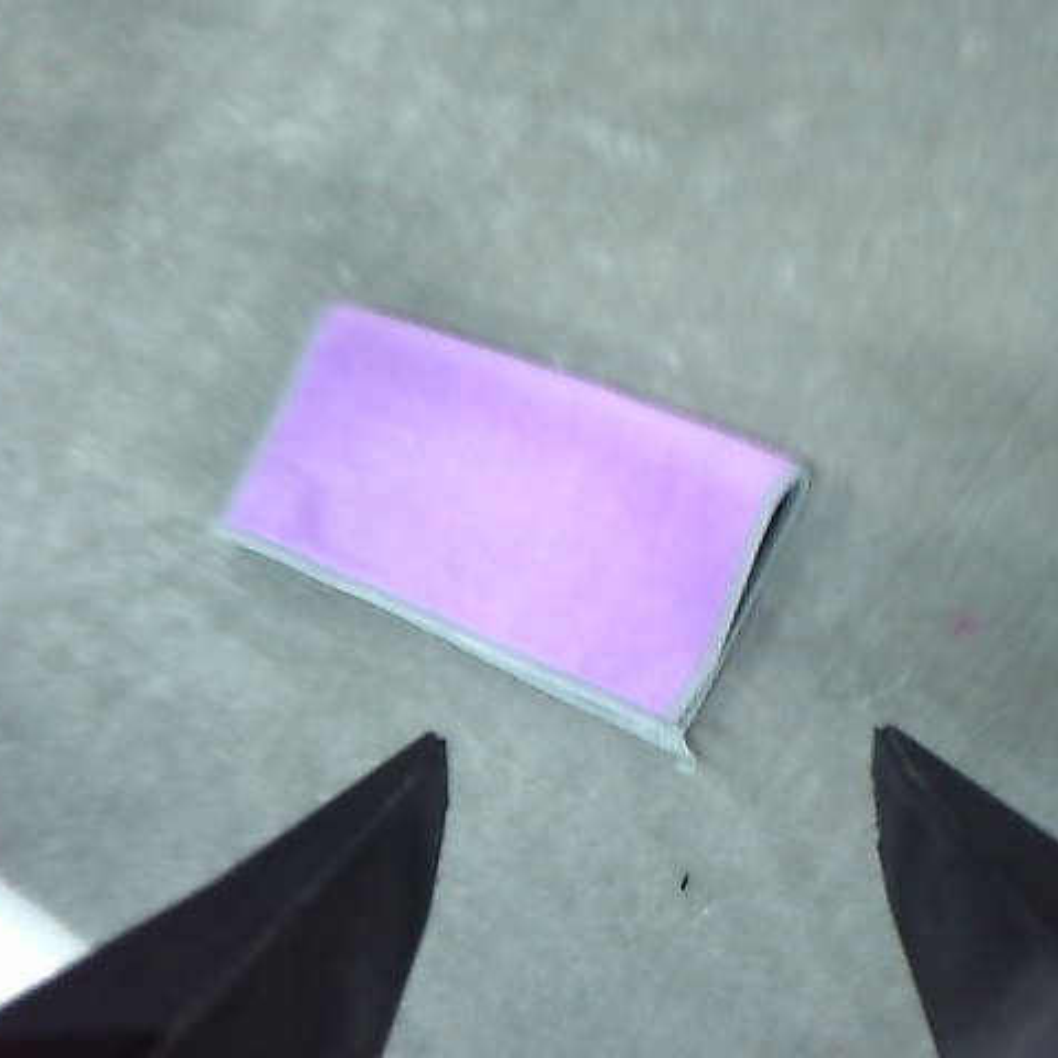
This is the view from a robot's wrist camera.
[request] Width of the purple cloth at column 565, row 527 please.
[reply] 11.7 cm
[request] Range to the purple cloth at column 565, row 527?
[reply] 39.9 cm
